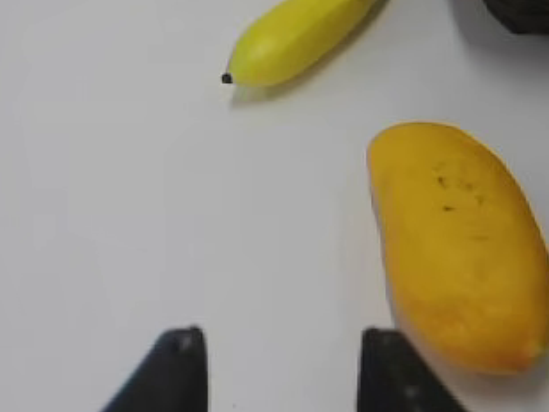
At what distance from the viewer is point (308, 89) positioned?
440mm

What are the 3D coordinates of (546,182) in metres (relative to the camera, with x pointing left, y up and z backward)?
(-0.125, 0.011, -0.404)

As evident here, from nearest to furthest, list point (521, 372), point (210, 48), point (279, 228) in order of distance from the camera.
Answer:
1. point (521, 372)
2. point (279, 228)
3. point (210, 48)

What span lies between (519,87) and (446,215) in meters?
0.13

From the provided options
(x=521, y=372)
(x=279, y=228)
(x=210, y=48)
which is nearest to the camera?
(x=521, y=372)

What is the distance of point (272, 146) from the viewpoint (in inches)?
16.54

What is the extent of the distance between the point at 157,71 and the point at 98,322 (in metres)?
0.14

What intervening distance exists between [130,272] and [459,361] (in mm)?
144

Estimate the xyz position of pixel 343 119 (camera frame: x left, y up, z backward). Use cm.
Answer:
(-3.4, 4.3, -42.9)

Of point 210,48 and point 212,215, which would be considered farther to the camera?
point 210,48

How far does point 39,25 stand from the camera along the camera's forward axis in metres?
0.47

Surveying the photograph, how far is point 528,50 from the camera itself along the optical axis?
0.45m

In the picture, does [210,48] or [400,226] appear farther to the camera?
[210,48]

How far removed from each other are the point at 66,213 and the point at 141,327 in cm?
7.0

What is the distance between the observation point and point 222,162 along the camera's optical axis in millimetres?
415

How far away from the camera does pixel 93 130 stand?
42.8 centimetres

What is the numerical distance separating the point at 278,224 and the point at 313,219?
0.02 metres

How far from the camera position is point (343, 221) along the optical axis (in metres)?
0.39

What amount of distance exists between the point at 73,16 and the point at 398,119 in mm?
189

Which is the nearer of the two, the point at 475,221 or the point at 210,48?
the point at 475,221

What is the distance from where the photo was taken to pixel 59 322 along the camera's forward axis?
0.37 meters

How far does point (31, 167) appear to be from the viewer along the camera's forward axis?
0.42 m

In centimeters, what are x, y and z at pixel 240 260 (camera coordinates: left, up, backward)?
(1.5, -2.4, -38.4)
